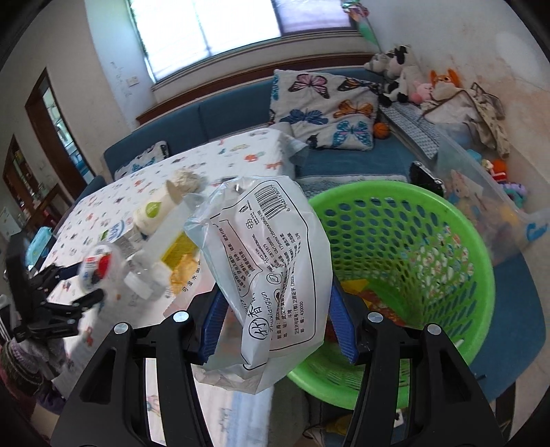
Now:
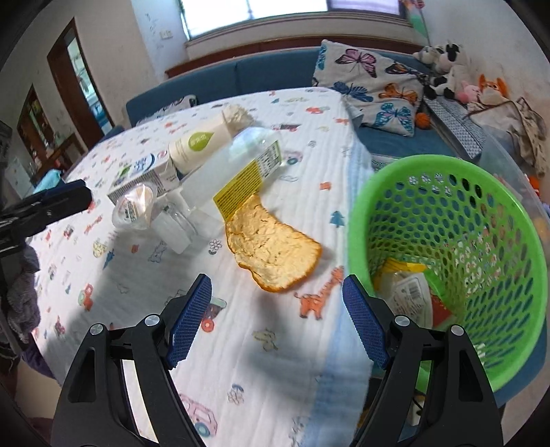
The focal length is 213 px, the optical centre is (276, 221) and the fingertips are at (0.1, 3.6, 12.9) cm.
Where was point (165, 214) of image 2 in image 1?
[132, 272]
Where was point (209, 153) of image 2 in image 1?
[161, 218]
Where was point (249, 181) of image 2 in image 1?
[187, 241]
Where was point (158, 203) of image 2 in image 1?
[128, 263]
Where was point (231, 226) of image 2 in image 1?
[174, 278]
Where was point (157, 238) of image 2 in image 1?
[130, 289]
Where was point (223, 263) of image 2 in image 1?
[171, 304]
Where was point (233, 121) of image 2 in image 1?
[180, 184]
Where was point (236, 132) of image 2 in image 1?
[184, 193]
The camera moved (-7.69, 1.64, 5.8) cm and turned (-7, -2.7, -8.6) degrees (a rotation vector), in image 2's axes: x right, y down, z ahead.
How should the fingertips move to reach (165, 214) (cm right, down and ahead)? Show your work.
Same point in image 1: (132, 272)
Lens distortion: too large to triangulate
Depth by eye ~ 16.6 cm
Right of the camera ~ -9.7 cm
Down from the camera ~ -0.6 cm
From the fingertips = (right, down, depth) - fingertips = (-9.7, -0.6, 16.6) - (0.1, 3.6, 12.9) = (-9.8, -4.2, 3.7) cm
Is that point where the fingertips would close? no
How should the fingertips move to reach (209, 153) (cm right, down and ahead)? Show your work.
Same point in image 1: (161, 218)
Lens distortion: too large to triangulate
Depth by eye ~ 24.1 cm
Right of the camera ~ -8.3 cm
Down from the camera ~ -8.4 cm
From the fingertips = (right, down, depth) - fingertips = (-8.3, -8.4, 24.1) - (0.1, 3.6, 12.9) = (-8.4, -12.0, 11.2) cm
Is that point where the fingertips would close? no
